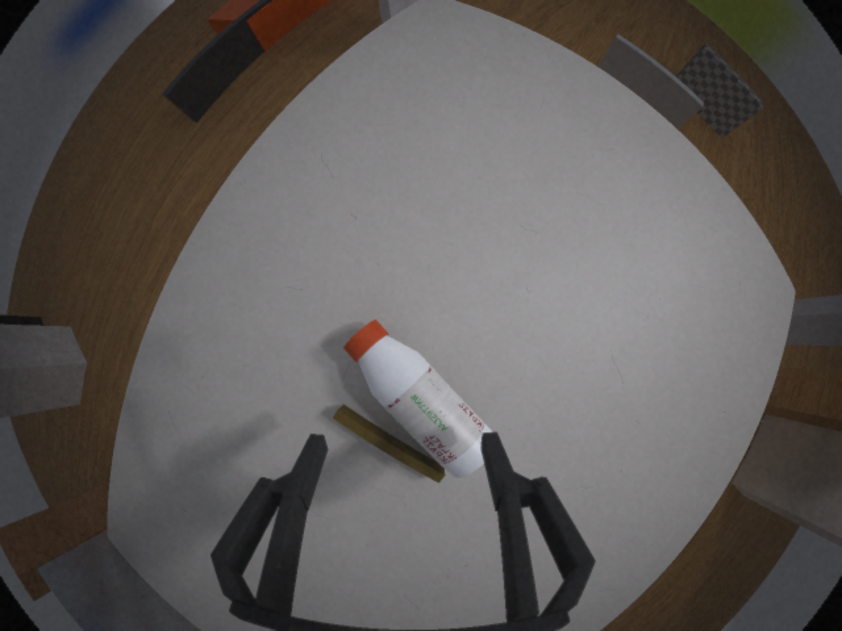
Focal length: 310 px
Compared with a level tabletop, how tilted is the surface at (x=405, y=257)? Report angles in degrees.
0
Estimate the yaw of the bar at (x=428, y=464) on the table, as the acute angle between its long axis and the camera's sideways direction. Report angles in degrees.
32
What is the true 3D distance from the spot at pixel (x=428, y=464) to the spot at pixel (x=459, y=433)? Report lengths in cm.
4.8
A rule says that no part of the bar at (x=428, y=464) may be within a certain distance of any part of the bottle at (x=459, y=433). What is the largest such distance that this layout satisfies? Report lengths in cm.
0.6
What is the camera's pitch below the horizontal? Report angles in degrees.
87
